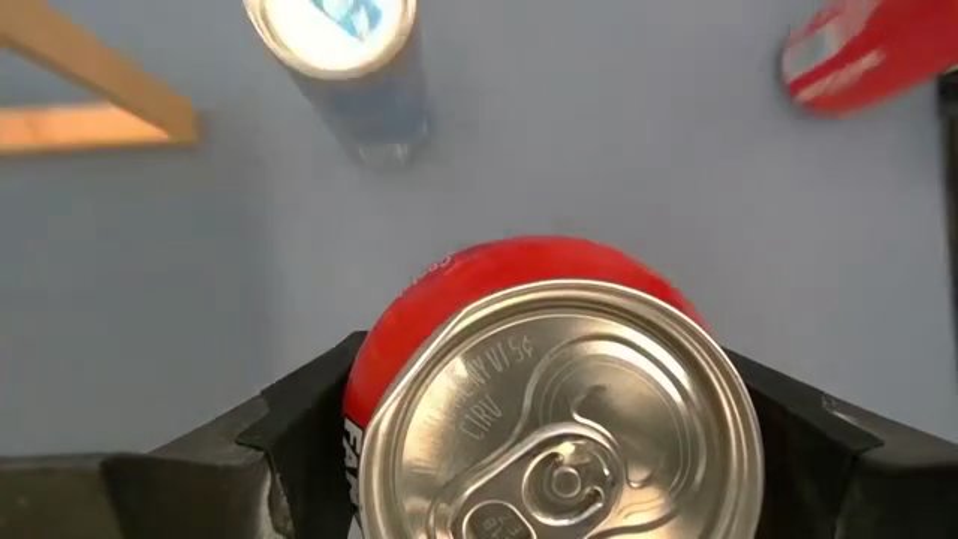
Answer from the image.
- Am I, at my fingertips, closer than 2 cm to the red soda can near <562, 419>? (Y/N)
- N
